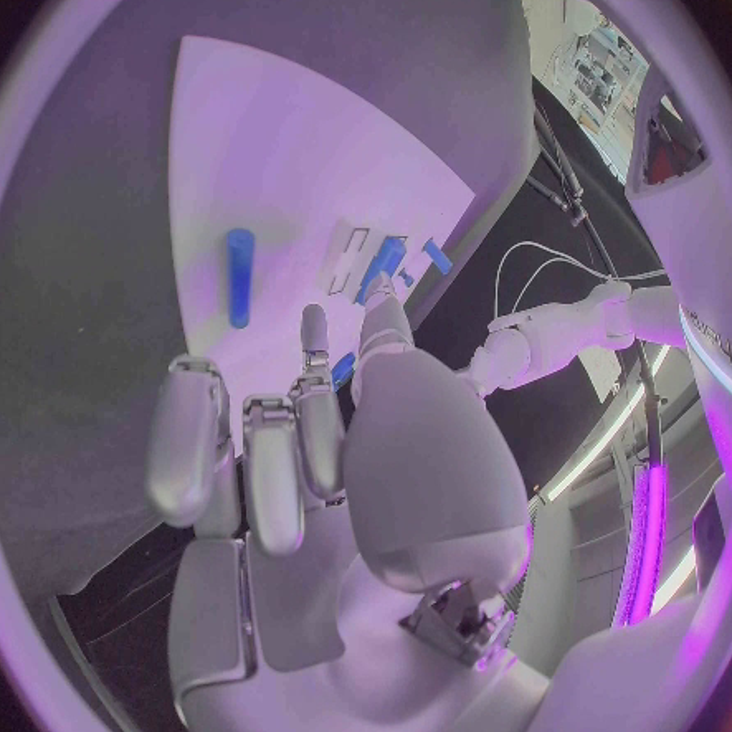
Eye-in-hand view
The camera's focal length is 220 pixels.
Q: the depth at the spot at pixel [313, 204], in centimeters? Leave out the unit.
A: 11.6
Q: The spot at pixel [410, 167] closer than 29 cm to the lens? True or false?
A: True.
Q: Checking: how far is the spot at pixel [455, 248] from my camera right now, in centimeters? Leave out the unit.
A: 43.9
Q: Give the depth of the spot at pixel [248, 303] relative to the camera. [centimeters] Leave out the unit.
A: 11.3
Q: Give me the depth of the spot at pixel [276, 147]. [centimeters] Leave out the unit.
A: 7.7
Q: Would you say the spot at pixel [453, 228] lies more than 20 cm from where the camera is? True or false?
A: True.
